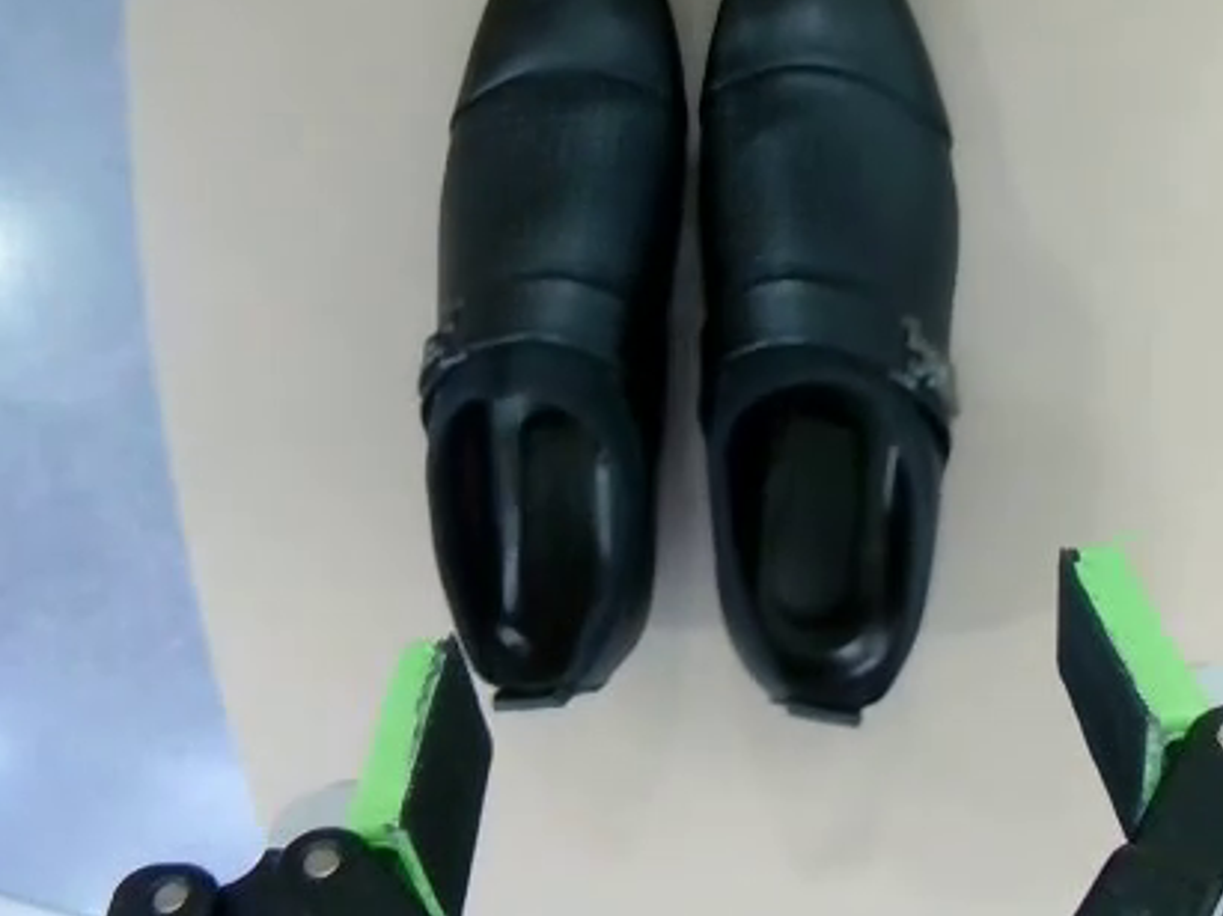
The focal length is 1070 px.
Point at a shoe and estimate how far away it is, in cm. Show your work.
Location: (825, 182)
Opposite edges: (706, 310), (950, 310)
Span in the image = 950 − 706 = 244 px
Actual span ≈ 8.2 cm
Depth = focal length × actual span / span in the image = 1070 × 8.2 / 244 = 36.0 cm
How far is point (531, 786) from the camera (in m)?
0.43
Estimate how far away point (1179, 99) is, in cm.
37.5
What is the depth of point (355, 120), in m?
0.40
